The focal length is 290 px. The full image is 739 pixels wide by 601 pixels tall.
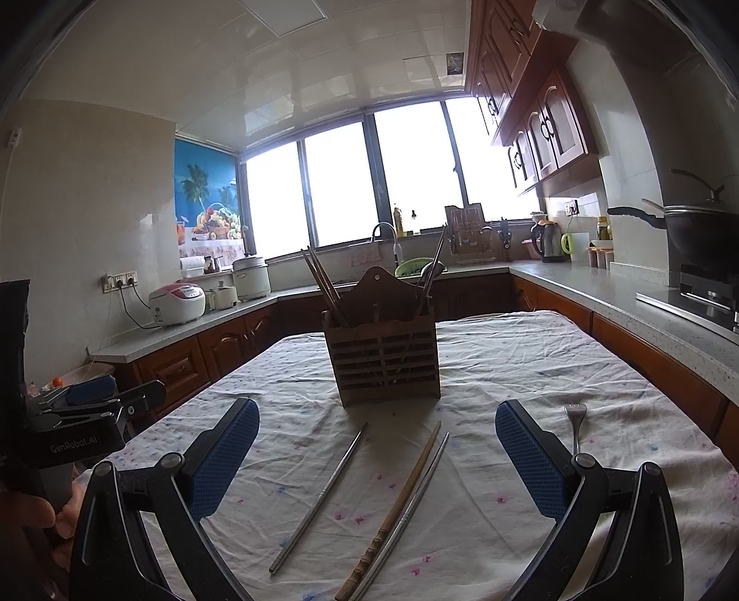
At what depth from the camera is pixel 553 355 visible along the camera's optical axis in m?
0.419

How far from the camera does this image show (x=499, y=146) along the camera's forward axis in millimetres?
1768

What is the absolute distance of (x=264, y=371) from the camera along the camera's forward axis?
1.919 ft

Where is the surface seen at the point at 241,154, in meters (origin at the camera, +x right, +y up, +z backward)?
(-1.388, 1.688, -2.365)

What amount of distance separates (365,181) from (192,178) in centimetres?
149.7

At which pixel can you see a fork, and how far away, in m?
(575, 423), 0.236 m

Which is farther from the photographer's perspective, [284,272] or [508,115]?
[284,272]

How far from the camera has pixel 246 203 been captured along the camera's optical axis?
8.101 feet

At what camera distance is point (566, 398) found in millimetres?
294

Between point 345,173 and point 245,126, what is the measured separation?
104.2cm

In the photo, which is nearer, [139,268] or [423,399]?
[423,399]

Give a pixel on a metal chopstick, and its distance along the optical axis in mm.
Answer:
(321,495), 224 mm

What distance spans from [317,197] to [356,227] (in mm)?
484

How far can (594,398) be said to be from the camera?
0.892 ft

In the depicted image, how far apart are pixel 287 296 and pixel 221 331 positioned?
22.31 inches

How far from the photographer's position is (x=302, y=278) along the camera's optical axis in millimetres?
2373

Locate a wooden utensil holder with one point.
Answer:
[386,358]

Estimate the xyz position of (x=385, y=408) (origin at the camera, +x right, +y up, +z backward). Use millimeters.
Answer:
(13, -124, -375)

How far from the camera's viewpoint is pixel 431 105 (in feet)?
6.365

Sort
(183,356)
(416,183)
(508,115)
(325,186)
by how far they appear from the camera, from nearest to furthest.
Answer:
(183,356)
(508,115)
(416,183)
(325,186)

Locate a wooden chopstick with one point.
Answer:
(393, 509)
